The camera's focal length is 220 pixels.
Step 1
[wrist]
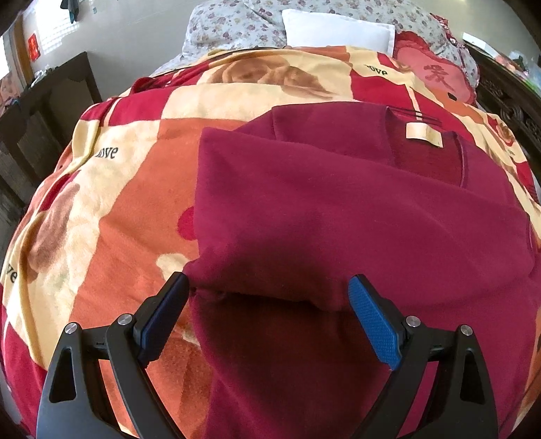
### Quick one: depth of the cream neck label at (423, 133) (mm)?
167mm

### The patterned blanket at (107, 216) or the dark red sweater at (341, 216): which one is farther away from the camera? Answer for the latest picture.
The patterned blanket

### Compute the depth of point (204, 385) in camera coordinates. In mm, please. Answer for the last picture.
105mm

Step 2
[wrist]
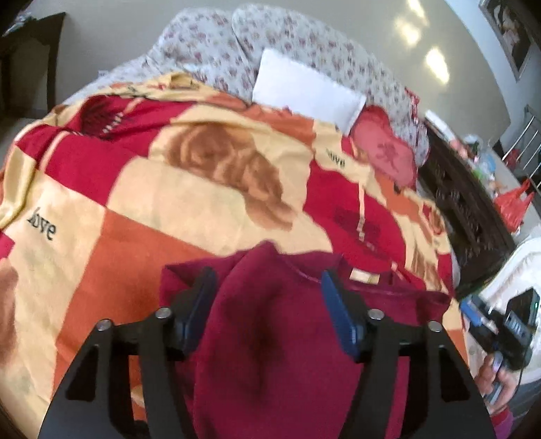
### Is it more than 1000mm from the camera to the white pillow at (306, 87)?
No

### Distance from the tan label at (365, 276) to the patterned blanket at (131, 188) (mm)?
275mm

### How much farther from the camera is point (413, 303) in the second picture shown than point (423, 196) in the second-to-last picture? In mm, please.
94mm

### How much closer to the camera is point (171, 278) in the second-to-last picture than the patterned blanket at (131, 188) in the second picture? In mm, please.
82mm

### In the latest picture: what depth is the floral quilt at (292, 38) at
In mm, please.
561mm

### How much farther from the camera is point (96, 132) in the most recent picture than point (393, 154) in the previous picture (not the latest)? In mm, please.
58mm

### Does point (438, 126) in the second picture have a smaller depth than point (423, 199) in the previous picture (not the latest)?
No

